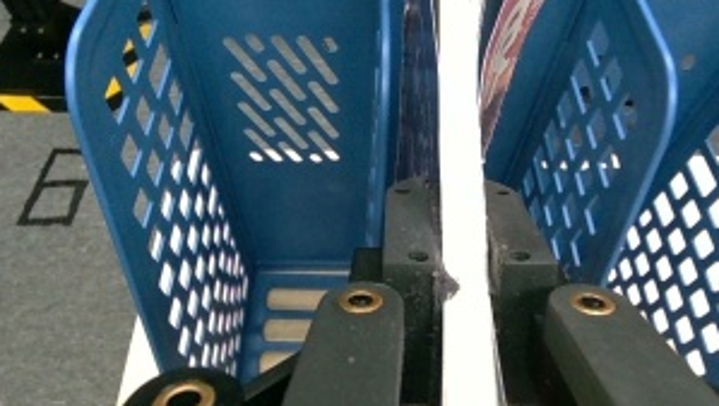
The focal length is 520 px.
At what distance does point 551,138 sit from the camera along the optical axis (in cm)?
23.6

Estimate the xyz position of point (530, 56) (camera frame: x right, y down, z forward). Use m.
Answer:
(0.077, -0.066, 0.229)

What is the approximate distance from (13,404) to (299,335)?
86.2 centimetres

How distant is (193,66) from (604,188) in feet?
0.587

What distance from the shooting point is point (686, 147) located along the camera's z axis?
25.5cm

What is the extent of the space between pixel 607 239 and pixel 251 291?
27.4cm

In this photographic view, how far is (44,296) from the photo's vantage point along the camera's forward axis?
1.088 m

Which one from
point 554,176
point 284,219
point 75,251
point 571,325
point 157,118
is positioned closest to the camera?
point 571,325

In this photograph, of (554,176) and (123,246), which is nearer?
(123,246)

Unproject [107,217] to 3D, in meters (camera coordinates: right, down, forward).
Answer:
(-0.077, 0.004, 0.167)

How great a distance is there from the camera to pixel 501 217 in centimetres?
9.3

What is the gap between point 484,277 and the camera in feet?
0.262

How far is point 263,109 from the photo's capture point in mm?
262

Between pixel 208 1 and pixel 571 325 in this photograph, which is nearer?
pixel 571 325

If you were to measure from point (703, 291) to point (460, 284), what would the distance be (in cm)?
22.9

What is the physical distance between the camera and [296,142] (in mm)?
284

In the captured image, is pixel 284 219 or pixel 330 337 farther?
pixel 284 219

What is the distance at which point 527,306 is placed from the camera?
0.080 m

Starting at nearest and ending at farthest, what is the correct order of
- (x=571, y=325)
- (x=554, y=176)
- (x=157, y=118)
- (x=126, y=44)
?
(x=571, y=325) < (x=126, y=44) < (x=157, y=118) < (x=554, y=176)

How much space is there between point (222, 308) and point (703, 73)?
10.92 inches

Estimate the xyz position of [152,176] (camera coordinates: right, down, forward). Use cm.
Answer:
(-7.8, -1.0, 20.4)

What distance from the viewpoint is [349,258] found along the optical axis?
396mm
